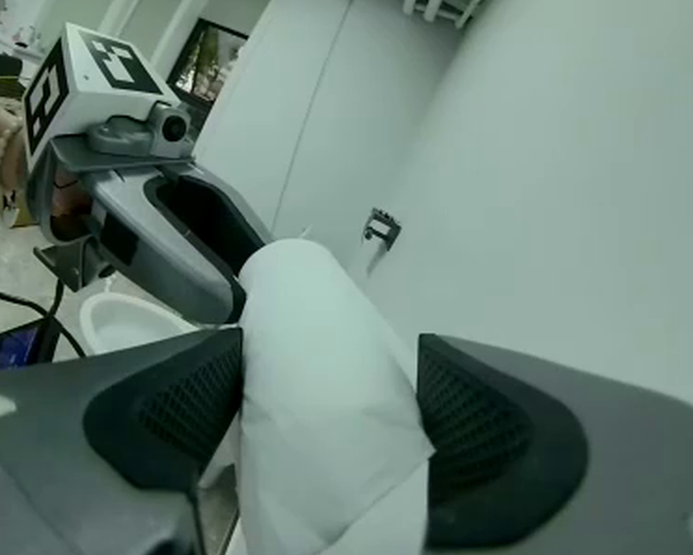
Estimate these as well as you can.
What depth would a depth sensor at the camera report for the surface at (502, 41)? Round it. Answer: 0.6 meters
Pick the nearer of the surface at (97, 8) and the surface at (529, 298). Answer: The surface at (529, 298)
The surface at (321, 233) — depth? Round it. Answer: 2.1 meters
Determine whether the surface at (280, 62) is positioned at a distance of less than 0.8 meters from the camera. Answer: No
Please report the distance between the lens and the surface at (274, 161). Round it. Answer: 1.9 meters
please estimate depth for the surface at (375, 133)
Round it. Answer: 1.8 meters
